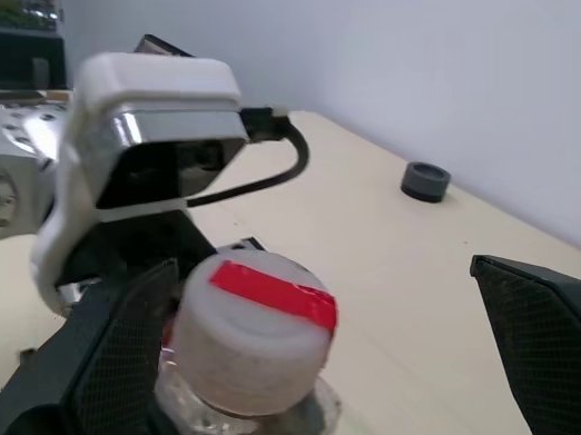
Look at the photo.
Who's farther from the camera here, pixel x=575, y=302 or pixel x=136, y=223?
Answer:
pixel x=136, y=223
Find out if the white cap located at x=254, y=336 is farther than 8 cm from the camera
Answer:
yep
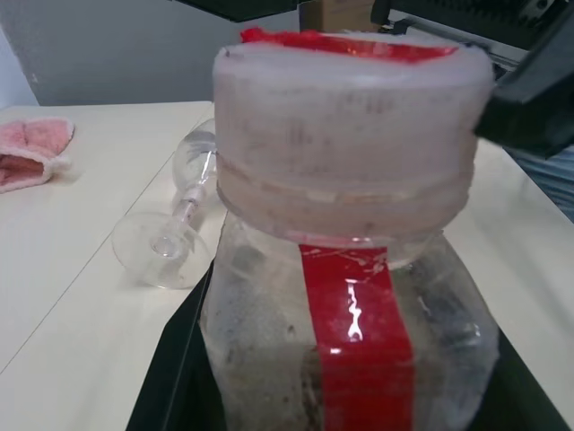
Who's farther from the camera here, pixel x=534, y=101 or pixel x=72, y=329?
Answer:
pixel x=72, y=329
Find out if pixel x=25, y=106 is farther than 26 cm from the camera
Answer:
yep
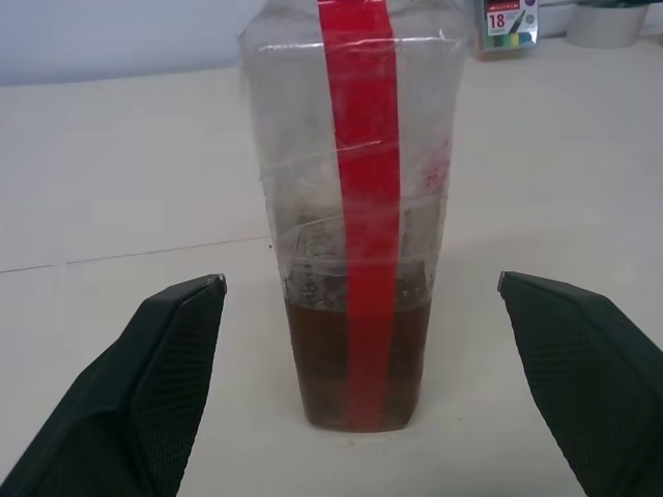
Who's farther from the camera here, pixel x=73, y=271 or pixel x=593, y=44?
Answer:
pixel x=593, y=44
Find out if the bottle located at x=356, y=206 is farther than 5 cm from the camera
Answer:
yep
